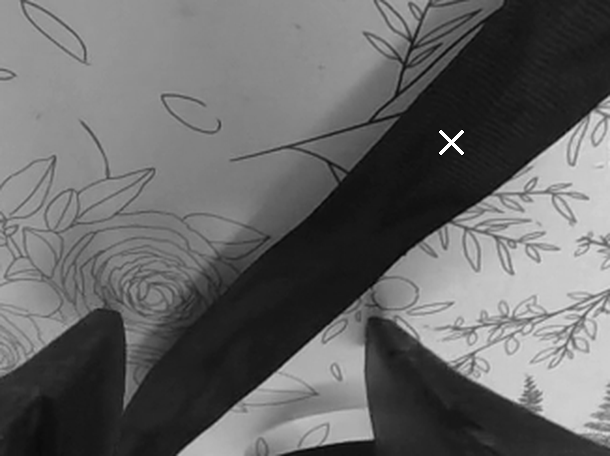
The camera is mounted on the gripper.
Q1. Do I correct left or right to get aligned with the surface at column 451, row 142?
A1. Right.

